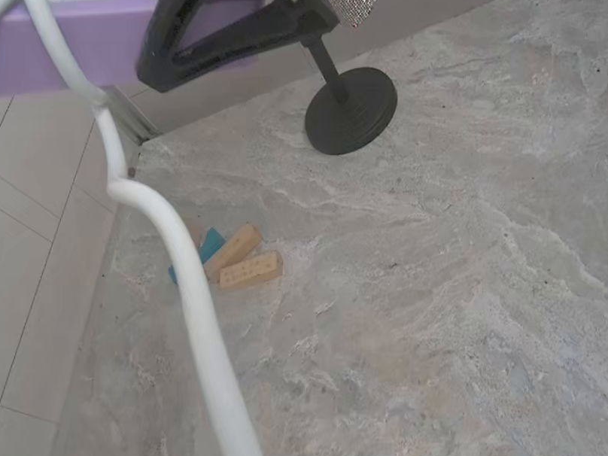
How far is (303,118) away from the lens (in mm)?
665

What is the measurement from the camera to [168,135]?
2.615 ft

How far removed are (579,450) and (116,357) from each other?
1.621 feet

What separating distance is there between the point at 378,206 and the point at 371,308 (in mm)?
109

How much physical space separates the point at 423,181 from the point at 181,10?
1.242 ft

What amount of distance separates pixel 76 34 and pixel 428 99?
18.07 inches

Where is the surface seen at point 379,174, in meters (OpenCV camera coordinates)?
(0.080, -0.053, 0.563)

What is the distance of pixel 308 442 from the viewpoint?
0.444 metres

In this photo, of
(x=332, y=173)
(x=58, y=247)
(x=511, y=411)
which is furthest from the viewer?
(x=58, y=247)

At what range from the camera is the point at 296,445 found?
0.447 m

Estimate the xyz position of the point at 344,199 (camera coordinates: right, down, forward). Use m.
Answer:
(0.042, -0.028, 0.566)

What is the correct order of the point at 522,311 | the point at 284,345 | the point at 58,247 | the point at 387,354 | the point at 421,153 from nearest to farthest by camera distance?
the point at 522,311, the point at 387,354, the point at 284,345, the point at 421,153, the point at 58,247

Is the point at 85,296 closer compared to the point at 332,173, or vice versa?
the point at 332,173

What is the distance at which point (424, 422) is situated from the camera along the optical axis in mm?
411

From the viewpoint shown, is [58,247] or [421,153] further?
[58,247]

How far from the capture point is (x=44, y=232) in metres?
0.649

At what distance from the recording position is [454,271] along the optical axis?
0.467 meters

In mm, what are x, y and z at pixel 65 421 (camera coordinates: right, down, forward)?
(-294, 223, 593)

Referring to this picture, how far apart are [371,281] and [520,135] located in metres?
0.196

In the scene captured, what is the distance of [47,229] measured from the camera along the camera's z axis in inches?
25.71

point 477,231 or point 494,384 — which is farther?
point 477,231

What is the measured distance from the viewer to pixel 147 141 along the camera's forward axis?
2.667ft

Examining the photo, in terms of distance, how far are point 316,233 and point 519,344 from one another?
0.763 ft
